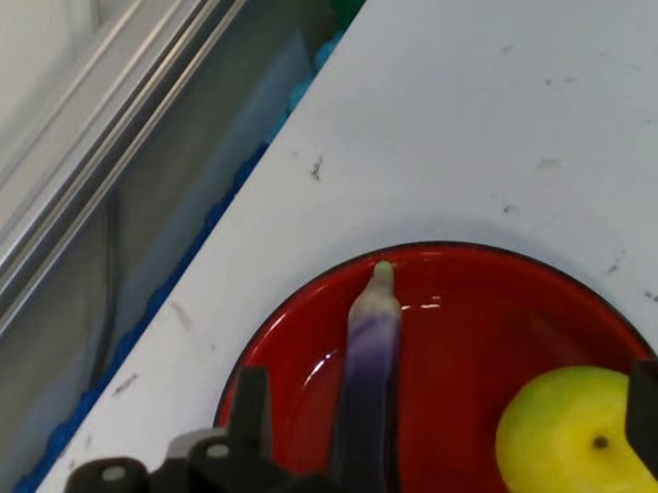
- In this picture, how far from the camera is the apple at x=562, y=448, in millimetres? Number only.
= 373
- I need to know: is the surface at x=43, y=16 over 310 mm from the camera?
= Yes.
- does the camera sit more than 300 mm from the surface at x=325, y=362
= Yes.
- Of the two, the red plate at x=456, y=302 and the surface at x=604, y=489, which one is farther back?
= red plate at x=456, y=302
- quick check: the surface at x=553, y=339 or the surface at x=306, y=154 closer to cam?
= surface at x=553, y=339
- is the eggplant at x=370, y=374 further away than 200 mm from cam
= Yes.
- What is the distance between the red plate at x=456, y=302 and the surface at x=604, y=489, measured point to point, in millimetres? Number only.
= 140
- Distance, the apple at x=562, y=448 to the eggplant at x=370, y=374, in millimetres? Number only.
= 108
